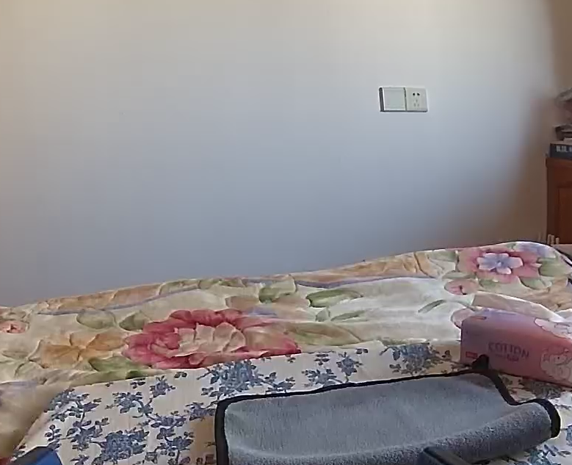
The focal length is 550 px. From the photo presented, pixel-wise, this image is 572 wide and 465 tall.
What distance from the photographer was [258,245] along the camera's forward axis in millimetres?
1903

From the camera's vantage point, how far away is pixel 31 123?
1.738 meters

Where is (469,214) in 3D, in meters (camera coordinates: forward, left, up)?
(1.994, -0.693, 0.083)

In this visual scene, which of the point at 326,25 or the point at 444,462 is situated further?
the point at 326,25

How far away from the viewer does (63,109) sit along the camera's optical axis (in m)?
1.750

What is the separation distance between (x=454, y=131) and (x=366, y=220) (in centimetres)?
47.9

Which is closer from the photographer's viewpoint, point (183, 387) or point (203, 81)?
point (183, 387)

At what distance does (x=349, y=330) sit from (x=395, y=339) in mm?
83

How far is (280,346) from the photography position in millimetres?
809

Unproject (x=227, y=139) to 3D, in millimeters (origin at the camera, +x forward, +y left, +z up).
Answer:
(1846, 193, 321)

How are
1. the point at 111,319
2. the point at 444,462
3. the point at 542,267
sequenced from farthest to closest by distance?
the point at 542,267 → the point at 111,319 → the point at 444,462

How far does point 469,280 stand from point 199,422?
0.719 metres

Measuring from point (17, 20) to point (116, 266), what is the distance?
973 mm

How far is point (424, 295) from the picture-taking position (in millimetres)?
997

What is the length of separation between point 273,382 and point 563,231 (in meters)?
1.696

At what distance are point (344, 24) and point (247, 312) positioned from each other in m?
1.284

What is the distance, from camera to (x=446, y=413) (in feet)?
1.650

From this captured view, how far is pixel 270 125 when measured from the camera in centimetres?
185.9

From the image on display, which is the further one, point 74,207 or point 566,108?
point 566,108

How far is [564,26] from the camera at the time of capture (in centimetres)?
194.3

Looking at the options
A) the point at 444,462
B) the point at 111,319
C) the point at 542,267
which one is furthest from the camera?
the point at 542,267

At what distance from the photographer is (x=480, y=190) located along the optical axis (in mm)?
1989

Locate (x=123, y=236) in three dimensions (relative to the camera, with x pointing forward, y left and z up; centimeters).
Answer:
(183.7, 55.8, -0.7)
